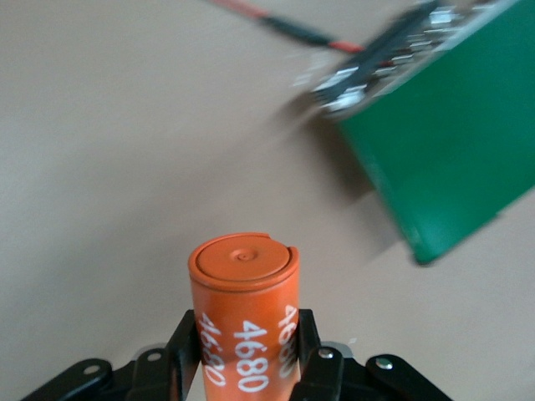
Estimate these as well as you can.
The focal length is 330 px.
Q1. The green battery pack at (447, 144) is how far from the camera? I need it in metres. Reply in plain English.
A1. The distance between the lens and the green battery pack at (447, 144) is 0.238 meters.

